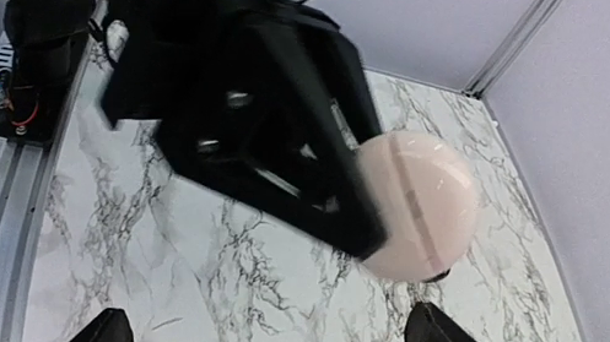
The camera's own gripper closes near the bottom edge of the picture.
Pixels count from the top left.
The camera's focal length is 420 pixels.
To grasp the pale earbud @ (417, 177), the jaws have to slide right.
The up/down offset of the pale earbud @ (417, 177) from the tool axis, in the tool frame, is 23 millimetres up.
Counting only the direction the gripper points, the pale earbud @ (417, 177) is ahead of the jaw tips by 34 millimetres.
